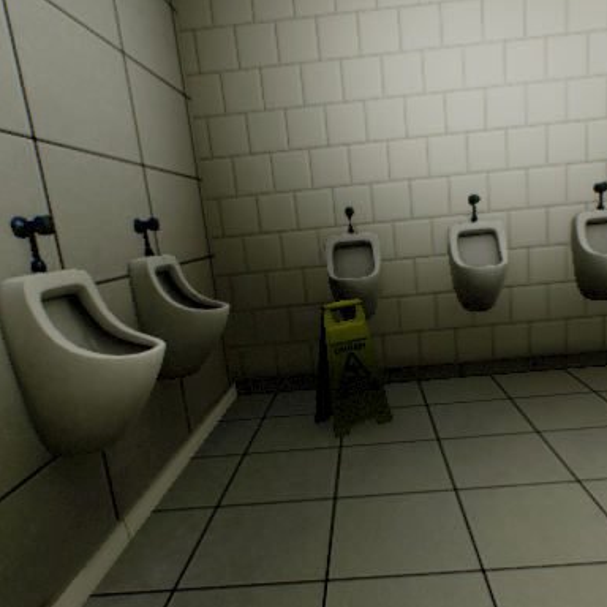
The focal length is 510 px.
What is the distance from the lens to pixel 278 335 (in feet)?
11.6

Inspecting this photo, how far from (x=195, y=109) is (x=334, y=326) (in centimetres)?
171

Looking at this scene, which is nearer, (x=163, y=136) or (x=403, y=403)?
(x=163, y=136)

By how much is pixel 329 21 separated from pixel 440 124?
905 millimetres

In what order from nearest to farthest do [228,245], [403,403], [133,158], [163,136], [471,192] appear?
[133,158]
[163,136]
[403,403]
[471,192]
[228,245]

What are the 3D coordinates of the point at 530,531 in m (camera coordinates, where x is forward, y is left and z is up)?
(1.65, -0.80, -0.80)

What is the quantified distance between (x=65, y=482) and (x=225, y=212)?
2.15m

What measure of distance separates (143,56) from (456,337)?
96.0 inches

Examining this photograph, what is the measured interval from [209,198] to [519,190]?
2.01 metres

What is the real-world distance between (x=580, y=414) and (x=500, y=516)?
1099mm

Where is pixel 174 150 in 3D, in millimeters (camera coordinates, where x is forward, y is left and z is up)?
(2986, 702, 840)

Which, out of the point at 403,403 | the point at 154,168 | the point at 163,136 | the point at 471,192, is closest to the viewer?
the point at 154,168

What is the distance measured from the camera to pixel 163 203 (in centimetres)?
274

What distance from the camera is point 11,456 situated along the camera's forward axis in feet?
4.78

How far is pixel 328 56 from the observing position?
3.23 metres

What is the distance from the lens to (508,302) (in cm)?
331

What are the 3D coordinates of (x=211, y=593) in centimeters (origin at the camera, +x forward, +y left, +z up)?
(159, 29, -93)

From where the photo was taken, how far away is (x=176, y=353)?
2.33m

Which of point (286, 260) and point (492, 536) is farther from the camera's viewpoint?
point (286, 260)

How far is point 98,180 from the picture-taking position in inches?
83.2

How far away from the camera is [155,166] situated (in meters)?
2.69

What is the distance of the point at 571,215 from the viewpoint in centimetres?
317
